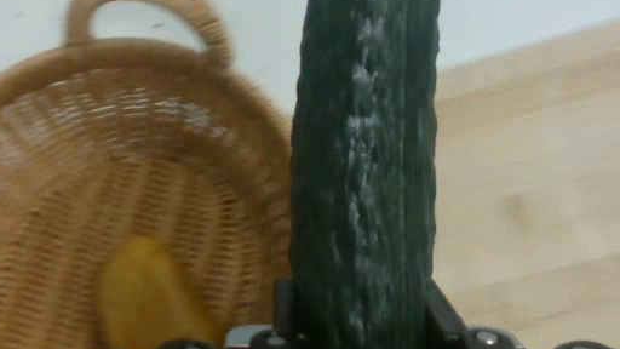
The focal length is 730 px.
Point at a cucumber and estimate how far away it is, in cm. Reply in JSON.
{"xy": [368, 173], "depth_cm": 14.8}
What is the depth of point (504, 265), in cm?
41.7
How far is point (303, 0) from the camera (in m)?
0.52
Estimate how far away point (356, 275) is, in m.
0.14
